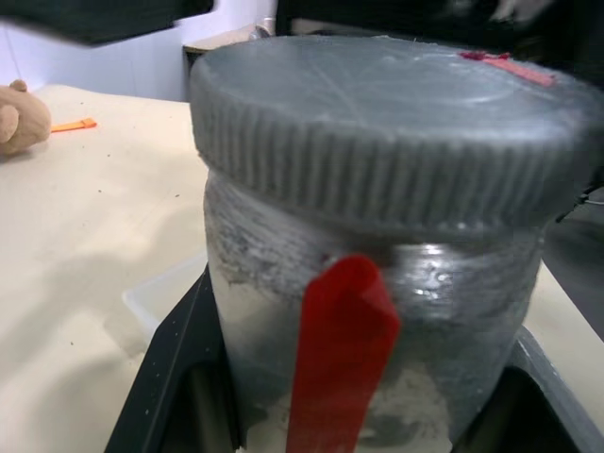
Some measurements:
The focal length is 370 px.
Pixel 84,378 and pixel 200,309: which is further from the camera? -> Pixel 84,378 is further.
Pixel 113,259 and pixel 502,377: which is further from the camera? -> Pixel 113,259 is further.
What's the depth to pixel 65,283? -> It's about 26.7 centimeters away.
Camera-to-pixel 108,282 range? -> 27.0 centimeters.
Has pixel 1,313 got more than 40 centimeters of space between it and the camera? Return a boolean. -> false
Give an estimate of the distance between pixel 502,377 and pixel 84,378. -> I get 22.3 centimeters.
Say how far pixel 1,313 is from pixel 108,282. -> Looks like 6.5 centimeters.
